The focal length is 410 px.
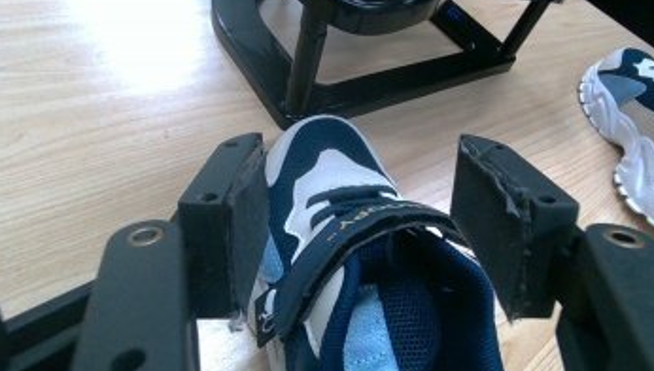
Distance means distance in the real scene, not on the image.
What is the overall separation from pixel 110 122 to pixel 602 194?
0.370 metres

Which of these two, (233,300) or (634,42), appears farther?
(634,42)

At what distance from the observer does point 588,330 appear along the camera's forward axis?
2.69 inches

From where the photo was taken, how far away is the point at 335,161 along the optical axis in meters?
0.215

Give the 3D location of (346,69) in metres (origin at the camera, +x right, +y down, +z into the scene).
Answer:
(0.017, -0.099, 0.344)

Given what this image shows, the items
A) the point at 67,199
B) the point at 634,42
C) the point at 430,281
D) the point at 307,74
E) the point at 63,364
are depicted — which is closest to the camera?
the point at 63,364

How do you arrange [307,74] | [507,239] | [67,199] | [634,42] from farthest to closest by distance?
[634,42] > [307,74] > [67,199] > [507,239]

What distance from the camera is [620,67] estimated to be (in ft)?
1.194

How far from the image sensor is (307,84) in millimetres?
262

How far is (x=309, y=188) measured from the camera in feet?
0.655

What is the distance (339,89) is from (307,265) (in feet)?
0.633

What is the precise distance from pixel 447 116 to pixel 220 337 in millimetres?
245

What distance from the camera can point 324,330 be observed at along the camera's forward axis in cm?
12.8

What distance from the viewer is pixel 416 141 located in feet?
1.026

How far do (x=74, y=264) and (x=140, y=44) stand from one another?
17.7cm

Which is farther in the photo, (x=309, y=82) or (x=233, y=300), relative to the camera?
(x=309, y=82)

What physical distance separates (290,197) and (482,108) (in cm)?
23.5

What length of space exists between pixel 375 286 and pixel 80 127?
0.203 meters

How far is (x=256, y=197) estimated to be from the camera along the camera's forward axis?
97mm

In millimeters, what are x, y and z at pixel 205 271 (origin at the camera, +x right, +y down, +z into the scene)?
(-24, 17, 80)

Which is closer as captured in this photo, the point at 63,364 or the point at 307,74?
the point at 63,364

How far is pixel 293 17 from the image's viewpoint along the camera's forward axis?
37.0cm

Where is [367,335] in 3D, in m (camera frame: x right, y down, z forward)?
(0.015, 0.057, 0.157)
